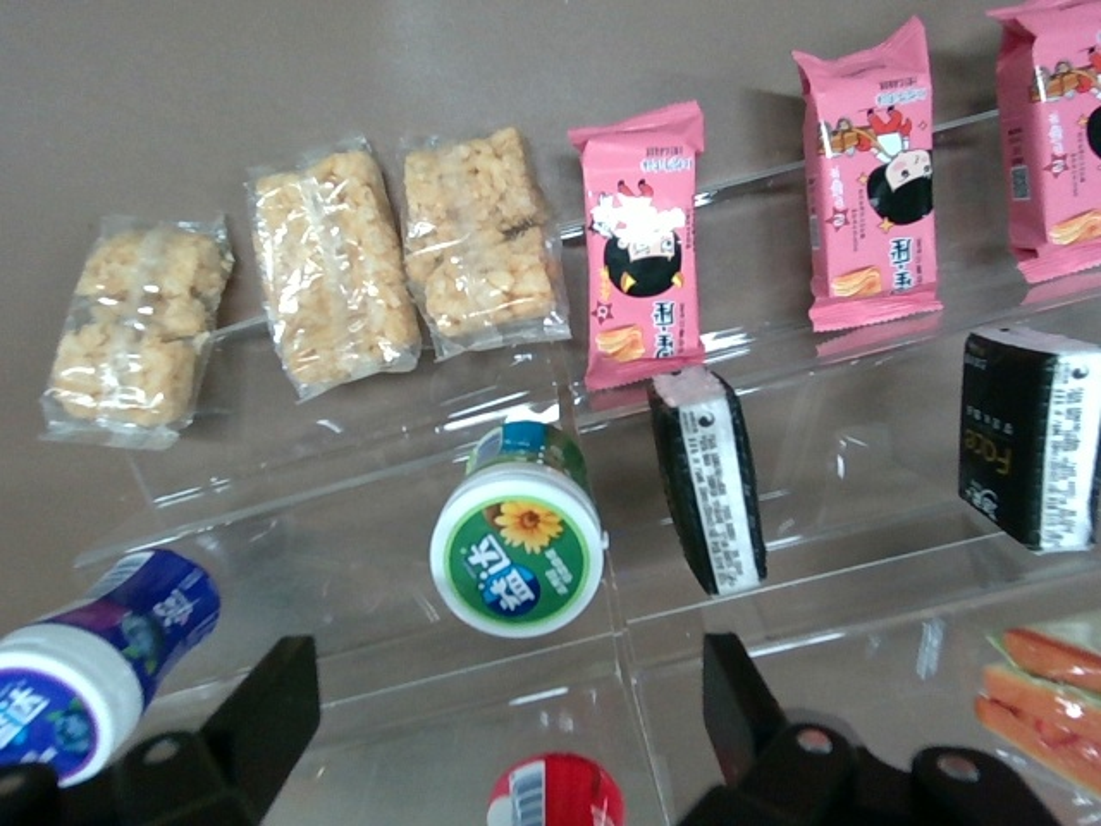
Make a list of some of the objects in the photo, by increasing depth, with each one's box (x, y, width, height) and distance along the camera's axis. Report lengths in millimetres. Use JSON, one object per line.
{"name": "green white plastic bottle", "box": [430, 422, 177, 216], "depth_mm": 205}
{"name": "blue white plastic bottle", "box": [0, 549, 220, 237], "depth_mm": 215}
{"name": "packaged sandwich", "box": [975, 611, 126, 184], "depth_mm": 216}
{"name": "black snack package", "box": [647, 367, 120, 228], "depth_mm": 225}
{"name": "black snack package", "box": [958, 327, 143, 225], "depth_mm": 229}
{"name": "pink snack package", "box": [989, 0, 112, 284], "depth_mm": 269}
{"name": "pink snack package", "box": [793, 17, 150, 315], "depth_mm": 275}
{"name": "pink snack package", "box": [569, 102, 136, 289], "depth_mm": 280}

